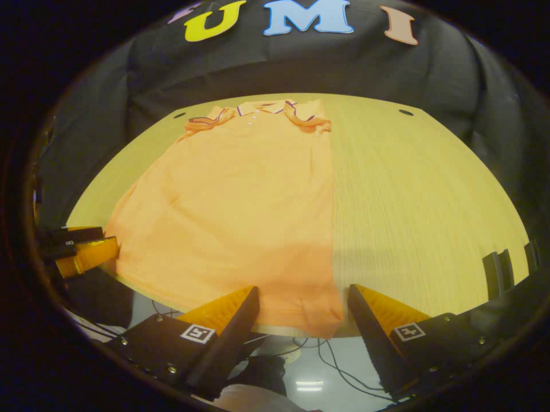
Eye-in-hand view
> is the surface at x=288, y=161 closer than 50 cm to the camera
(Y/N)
Y
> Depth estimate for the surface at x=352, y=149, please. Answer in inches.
10.8
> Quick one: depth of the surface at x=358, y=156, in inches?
10.3
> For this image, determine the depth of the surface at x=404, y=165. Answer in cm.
23.9
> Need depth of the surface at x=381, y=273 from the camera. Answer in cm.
14.0
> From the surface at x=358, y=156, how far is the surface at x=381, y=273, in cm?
20.8
